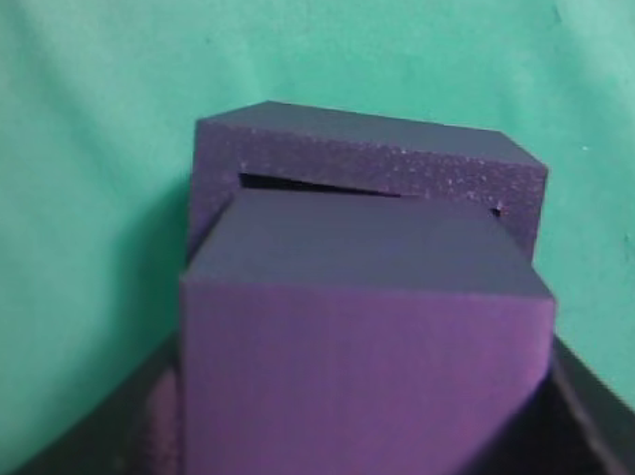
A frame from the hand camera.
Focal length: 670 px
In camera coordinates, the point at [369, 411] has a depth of 99 millimeters.
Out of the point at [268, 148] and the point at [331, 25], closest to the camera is the point at [268, 148].
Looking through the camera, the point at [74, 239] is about 256 millimeters away.
